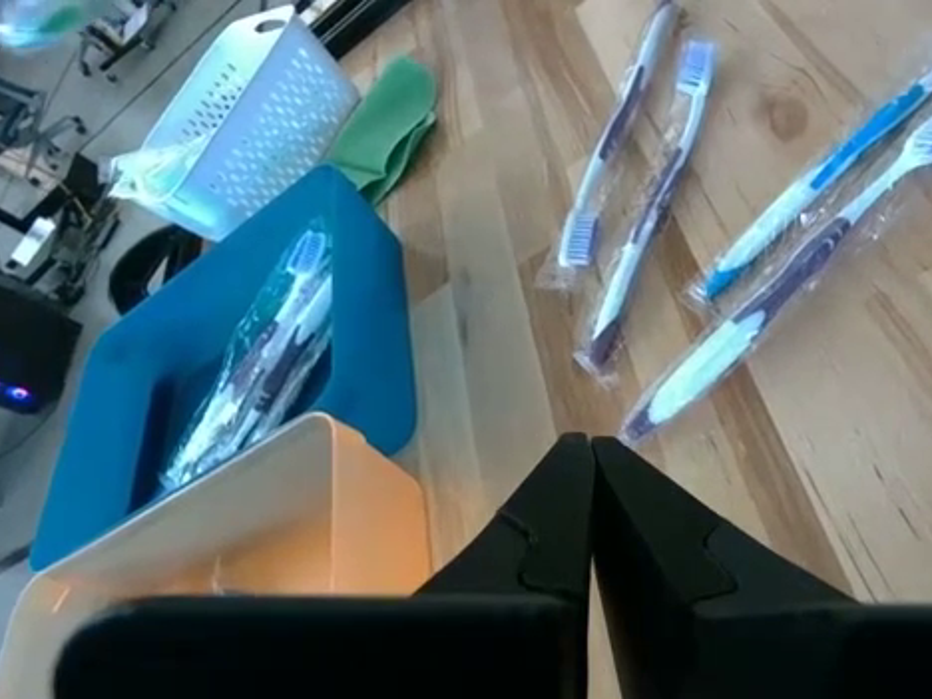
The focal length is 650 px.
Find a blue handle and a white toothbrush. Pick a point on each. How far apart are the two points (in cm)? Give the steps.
Blue handle: at (891, 116), depth ≈ 26.4 cm
White toothbrush: at (696, 70), depth ≈ 33.0 cm
Offset across the image ≈ 8.0 cm
Depth offset = 33.0 - 26.4 = 6.6 cm
Total distance = √(offset across the image² + depth offset²) = √(8.0² + 6.6²) = 10.4 cm
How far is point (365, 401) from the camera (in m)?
0.314
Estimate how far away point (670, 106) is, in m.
0.347
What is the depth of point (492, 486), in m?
0.300
